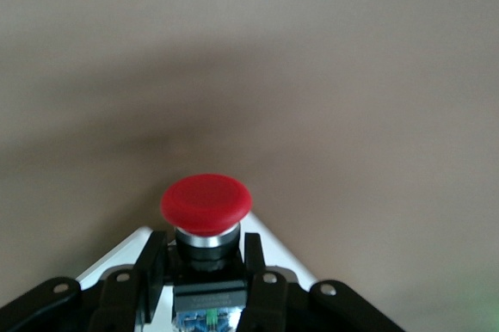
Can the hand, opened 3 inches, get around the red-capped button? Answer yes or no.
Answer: Yes
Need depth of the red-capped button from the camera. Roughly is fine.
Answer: 6 inches
